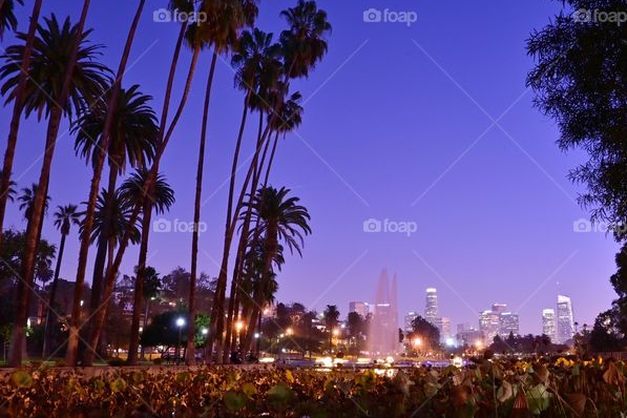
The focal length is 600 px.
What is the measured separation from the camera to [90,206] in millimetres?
30930

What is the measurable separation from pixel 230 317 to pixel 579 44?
41.8 meters

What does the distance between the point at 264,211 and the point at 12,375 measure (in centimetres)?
4254

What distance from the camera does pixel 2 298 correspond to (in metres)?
78.1

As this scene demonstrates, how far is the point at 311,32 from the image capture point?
46869mm

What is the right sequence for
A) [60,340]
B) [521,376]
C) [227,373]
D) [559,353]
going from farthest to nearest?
[60,340], [227,373], [559,353], [521,376]

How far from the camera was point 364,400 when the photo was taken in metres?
10.9

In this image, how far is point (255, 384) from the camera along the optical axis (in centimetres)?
1628

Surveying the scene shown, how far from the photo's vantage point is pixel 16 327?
2509 cm

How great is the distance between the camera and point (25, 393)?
15.0m

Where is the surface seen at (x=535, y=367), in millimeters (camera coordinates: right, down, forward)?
(3274, 2334, 8497)

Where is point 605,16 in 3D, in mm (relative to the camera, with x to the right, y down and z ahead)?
(4684, -3083, 9468)

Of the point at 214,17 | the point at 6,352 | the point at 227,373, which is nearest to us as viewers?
the point at 227,373

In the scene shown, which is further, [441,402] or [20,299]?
[20,299]

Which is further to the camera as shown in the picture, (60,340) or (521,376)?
(60,340)

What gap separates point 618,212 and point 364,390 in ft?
20.2

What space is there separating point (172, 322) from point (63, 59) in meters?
42.5

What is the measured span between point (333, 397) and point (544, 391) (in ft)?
18.5

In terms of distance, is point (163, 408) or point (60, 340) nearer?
point (163, 408)

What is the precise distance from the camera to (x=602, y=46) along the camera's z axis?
373 inches

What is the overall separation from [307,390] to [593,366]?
7.26 m

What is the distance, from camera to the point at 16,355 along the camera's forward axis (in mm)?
25260

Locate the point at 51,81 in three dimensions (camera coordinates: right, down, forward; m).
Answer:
(-13.46, -6.54, 33.25)
